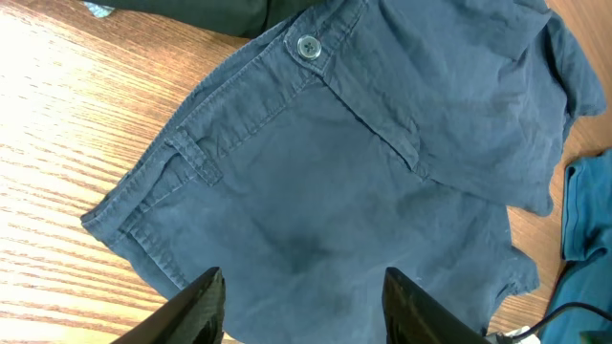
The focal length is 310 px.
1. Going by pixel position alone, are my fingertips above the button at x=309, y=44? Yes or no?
No.
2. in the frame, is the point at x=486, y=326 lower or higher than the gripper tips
The point at x=486, y=326 is lower in the frame.
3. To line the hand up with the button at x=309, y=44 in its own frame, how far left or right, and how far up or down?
In the gripper's own frame, pointing the fingers straight at the button at x=309, y=44 calls for a shift of 0.2 cm right and 5.7 cm up.
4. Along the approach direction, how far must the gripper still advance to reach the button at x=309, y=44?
The approach-axis offset between the TCP and the button at x=309, y=44 is 16.8 cm.
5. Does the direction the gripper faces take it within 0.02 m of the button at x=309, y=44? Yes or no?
no
